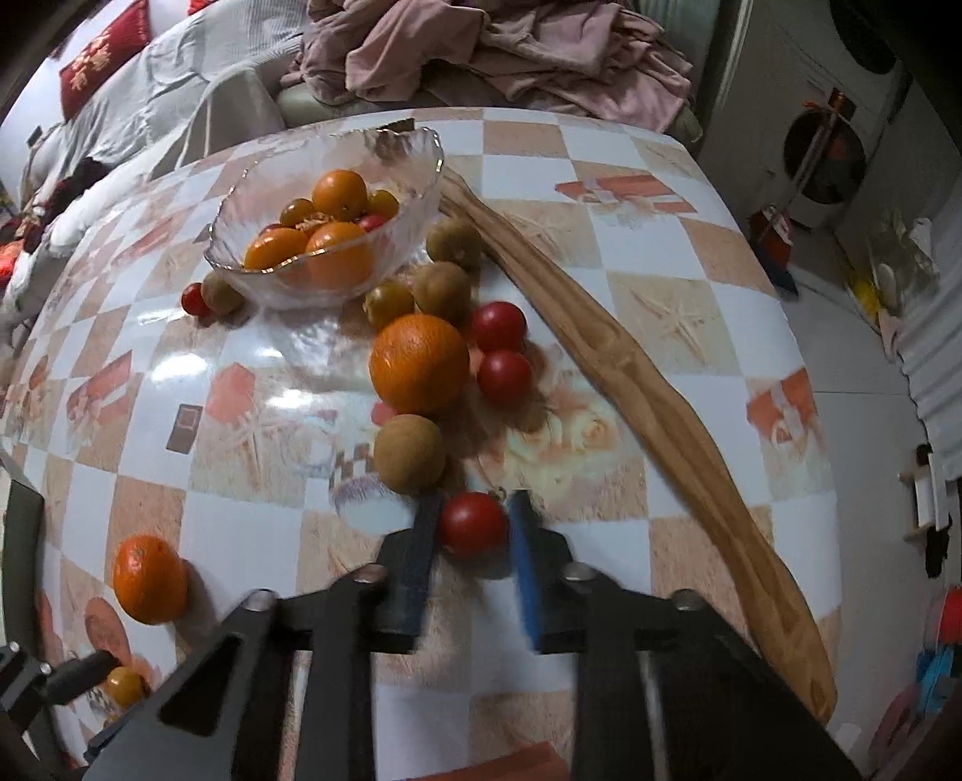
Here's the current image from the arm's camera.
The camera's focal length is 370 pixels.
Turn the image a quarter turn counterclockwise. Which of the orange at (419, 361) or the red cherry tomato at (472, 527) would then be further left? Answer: The orange
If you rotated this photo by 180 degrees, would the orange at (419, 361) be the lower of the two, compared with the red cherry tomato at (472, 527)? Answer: Yes
